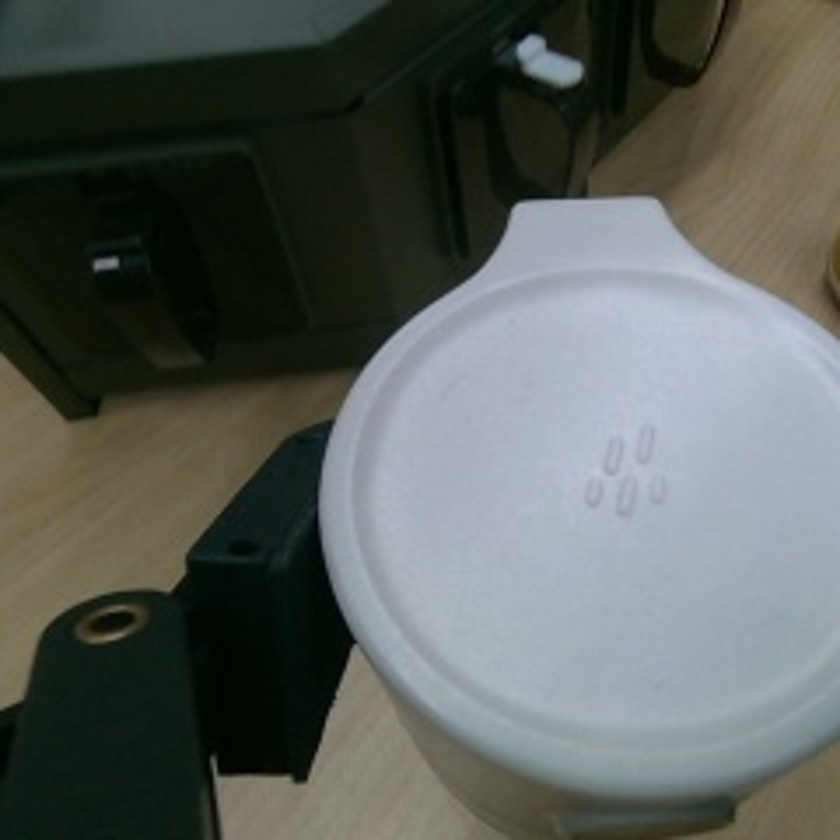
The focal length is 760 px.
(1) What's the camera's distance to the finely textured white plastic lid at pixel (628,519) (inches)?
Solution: 3 in from the camera.
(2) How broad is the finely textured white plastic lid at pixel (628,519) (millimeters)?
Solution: Maybe 57 mm.
